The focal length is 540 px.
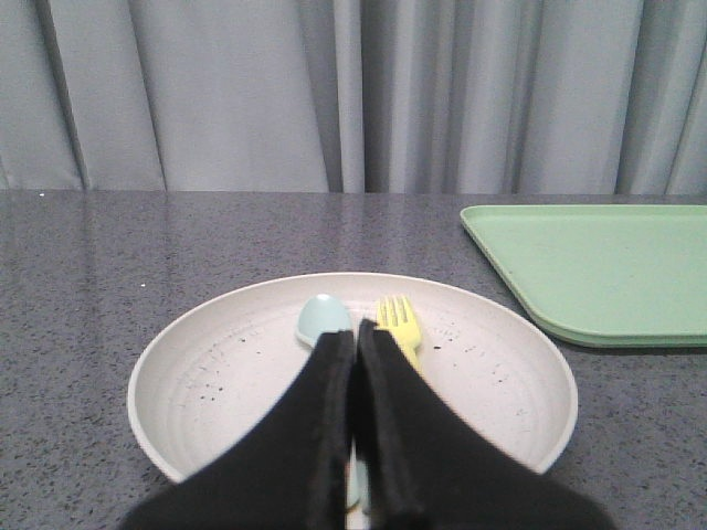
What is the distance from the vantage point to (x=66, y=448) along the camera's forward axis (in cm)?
23.7

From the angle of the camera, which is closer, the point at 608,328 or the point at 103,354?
the point at 103,354

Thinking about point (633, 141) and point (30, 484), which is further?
point (633, 141)

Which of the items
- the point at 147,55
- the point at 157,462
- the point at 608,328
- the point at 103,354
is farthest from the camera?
the point at 147,55

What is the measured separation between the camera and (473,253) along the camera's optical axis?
469 mm

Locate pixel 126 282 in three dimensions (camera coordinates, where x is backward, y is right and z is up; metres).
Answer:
(-0.402, -0.168, -0.031)

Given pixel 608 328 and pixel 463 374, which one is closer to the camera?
pixel 463 374

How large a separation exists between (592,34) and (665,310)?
0.366 meters

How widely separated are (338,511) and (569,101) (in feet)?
2.111

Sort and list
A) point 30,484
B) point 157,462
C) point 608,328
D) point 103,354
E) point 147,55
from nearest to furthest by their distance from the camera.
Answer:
1. point 157,462
2. point 30,484
3. point 103,354
4. point 608,328
5. point 147,55

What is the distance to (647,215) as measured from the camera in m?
0.566

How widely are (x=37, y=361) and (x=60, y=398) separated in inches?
1.73

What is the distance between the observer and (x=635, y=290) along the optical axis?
1.293ft

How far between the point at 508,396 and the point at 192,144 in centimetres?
48.7

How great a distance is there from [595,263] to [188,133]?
1.483 feet

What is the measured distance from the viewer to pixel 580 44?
23.82 inches

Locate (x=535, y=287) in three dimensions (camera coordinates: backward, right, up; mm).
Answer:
(-399, 133, -35)

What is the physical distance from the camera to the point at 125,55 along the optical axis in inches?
23.02

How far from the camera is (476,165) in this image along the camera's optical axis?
0.648 meters

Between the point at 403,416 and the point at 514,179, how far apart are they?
2.096 feet

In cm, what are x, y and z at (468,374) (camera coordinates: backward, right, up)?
(-29.1, 6.1, -7.2)

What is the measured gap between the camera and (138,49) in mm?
592

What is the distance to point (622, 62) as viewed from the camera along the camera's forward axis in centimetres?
61.1
